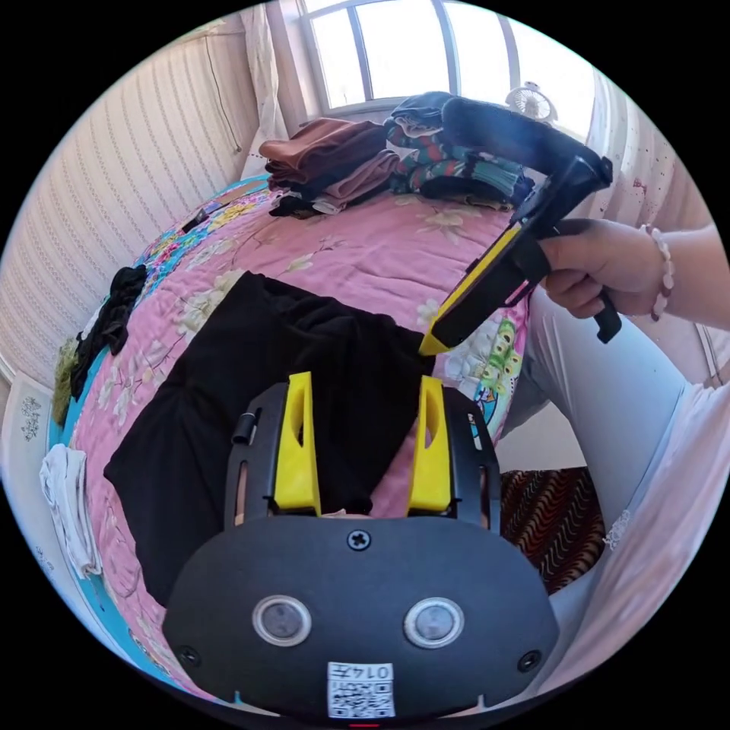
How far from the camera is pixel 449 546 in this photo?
0.043 m

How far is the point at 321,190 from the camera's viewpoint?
0.343m

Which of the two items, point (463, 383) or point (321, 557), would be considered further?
point (463, 383)

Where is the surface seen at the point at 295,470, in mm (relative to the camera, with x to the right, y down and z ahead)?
(-25, 35, 68)

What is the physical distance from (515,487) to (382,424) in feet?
1.493

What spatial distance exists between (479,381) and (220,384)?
25.5 centimetres

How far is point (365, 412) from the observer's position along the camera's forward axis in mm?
167

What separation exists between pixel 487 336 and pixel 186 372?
0.340m

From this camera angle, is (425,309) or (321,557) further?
(425,309)

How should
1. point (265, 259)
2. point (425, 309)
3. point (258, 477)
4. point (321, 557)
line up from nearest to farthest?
1. point (321, 557)
2. point (258, 477)
3. point (425, 309)
4. point (265, 259)

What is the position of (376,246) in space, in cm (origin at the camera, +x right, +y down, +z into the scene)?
(1.4, -18.4, 28.2)

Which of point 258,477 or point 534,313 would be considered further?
point 534,313

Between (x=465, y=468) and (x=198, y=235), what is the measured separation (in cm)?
93.0

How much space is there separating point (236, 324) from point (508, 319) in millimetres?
324

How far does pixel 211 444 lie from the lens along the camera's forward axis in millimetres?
158

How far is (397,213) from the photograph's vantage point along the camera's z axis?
1.111ft

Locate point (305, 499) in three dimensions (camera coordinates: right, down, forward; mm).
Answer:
(-20, 41, 60)

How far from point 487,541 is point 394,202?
52.3cm

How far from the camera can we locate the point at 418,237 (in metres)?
0.288

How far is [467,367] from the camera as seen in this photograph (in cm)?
19.5

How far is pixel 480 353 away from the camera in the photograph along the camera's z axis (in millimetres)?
204

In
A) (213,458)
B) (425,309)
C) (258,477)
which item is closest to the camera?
(258,477)

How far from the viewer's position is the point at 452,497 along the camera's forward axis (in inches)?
2.41
